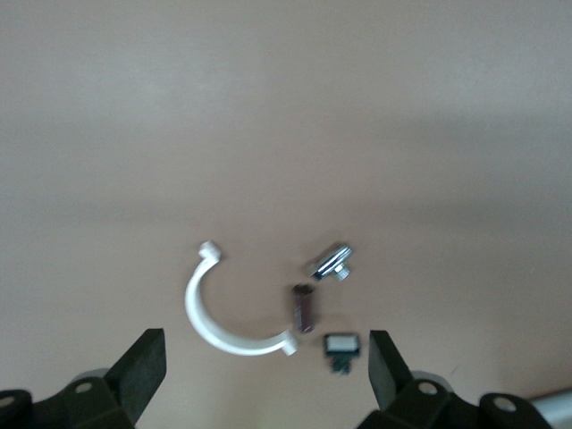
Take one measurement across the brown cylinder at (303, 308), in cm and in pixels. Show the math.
True size: about 6.8 cm
Opposite edges: (303, 284), (303, 332)
Size in the image = 332 - 284 = 48 px
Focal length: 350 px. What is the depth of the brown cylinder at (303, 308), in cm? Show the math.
Distance from the camera = focal length * true size / size in the image = 350 * 6.8 / 48 = 49.6 cm
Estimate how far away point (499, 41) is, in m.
0.373
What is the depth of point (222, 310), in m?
0.501
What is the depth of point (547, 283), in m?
0.462
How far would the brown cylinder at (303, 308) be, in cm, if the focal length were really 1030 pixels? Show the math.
Distance from the camera = focal length * true size / size in the image = 1030 * 6.8 / 48 = 145.9 cm
